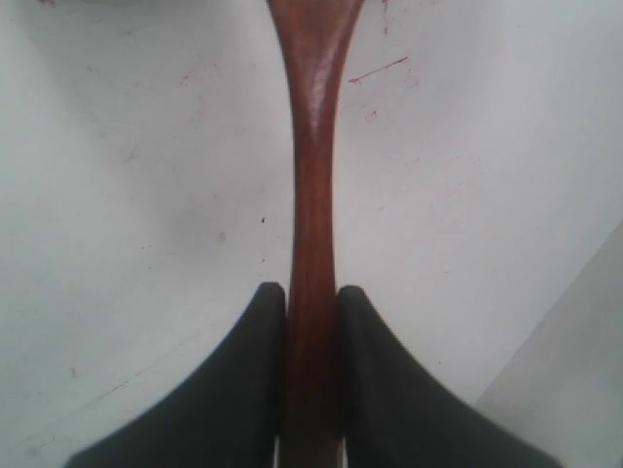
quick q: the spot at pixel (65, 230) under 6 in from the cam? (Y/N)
N.

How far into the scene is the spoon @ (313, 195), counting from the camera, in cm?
Around 10.3 cm.

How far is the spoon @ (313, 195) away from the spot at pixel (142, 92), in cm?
Around 11.9 cm.

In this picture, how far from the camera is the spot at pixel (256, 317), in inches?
Around 4.0 in.

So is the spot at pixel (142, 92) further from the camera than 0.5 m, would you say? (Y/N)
N.

